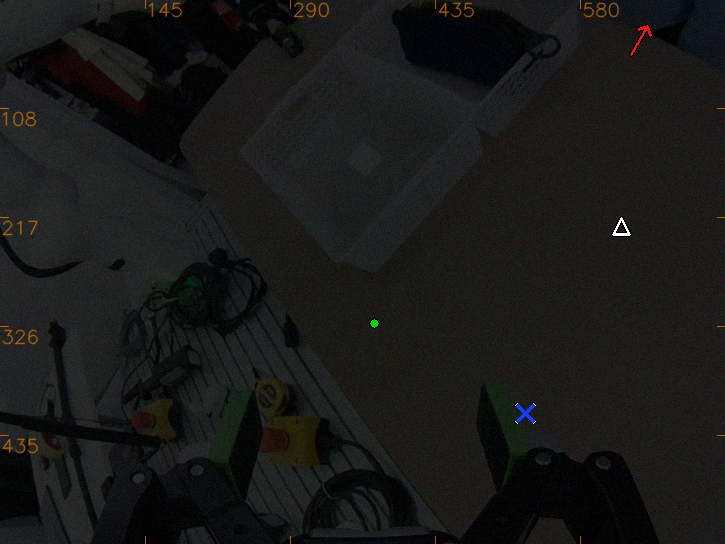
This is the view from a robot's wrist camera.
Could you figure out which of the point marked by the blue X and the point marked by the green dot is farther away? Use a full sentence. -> For the point marked by the blue X versus the point marked by the green dot, the deeper object is the point marked by the green dot.
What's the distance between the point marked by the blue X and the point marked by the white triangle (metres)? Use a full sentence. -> Measured point to point, the point marked by the blue X and the point marked by the white triangle are 0.202 m apart.
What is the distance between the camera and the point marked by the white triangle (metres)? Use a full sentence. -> The point marked by the white triangle sits 0.344 m from the camera.
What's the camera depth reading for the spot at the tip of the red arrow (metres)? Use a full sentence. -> Along the camera's viewing axis, the spot at the tip of the red arrow is 0.405 m out.
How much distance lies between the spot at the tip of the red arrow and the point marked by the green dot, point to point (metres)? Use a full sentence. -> Measured in 3D, the distance from the spot at the tip of the red arrow to the point marked by the green dot is 0.575 m.
